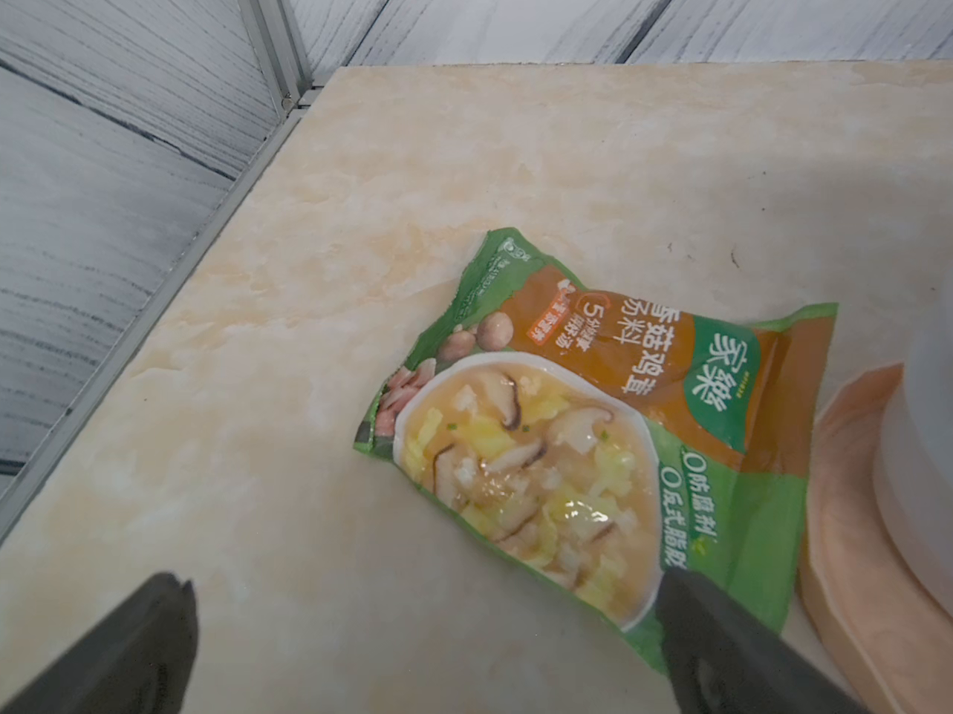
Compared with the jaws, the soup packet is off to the right.
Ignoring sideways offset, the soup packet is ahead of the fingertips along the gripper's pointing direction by 0.08 meters.
